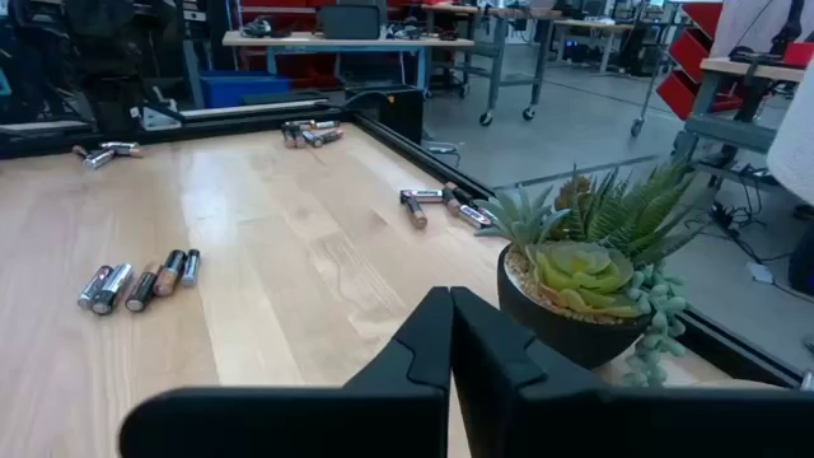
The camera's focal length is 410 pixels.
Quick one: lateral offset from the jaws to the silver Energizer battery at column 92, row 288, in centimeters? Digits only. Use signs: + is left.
25.6
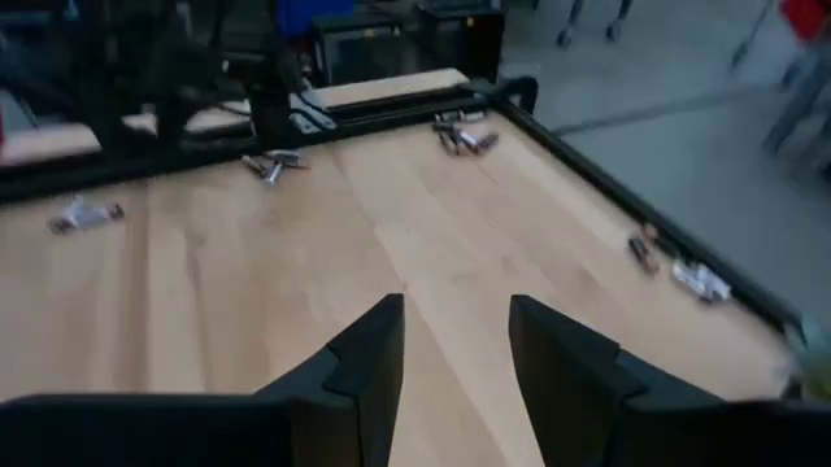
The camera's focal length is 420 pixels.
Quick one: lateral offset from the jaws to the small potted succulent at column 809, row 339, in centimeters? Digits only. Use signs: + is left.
-26.2
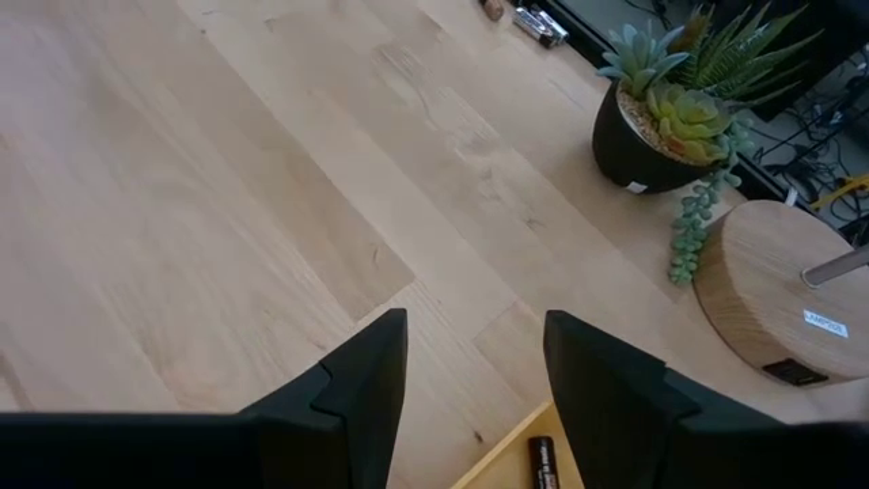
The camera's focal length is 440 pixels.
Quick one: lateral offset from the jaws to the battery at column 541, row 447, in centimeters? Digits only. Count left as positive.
-4.4
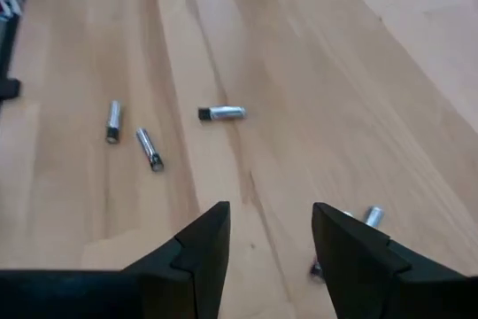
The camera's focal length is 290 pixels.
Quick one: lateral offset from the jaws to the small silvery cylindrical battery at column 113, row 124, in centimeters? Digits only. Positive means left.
13.5
